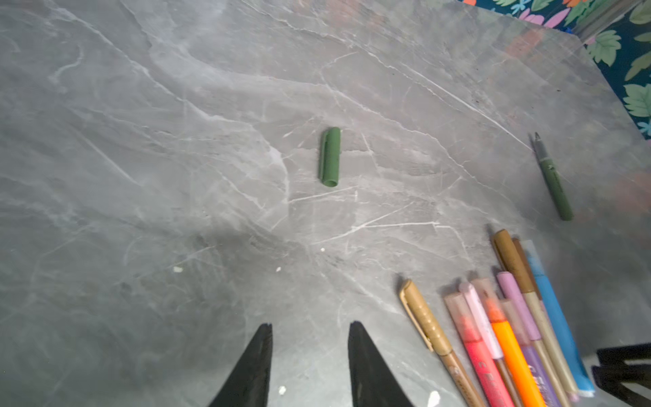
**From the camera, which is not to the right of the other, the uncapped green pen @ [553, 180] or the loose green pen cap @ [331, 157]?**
the loose green pen cap

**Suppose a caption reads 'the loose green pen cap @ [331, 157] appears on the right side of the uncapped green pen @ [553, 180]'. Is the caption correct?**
no

